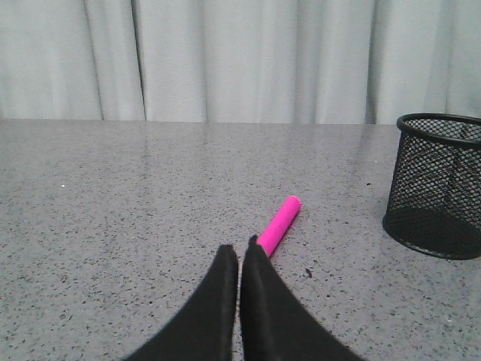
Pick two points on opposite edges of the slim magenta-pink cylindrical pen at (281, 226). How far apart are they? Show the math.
Actual span: about 1.6 cm
Opposite edges: (272, 219), (287, 230)
Span in pixels = sqrt((287 - 272)^2 + (230 - 219)^2) = 19 px
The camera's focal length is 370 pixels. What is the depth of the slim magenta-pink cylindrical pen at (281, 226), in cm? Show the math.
Distance from the camera = focal length * actual span / span in pixels = 370 * 1.6 / 19 = 31.2 cm
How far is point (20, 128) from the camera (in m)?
0.582
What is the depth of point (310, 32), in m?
0.643
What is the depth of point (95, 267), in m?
0.271
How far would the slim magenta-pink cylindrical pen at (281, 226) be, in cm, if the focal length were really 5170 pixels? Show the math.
Distance from the camera = focal length * actual span / span in pixels = 5170 * 1.6 / 19 = 435.4 cm
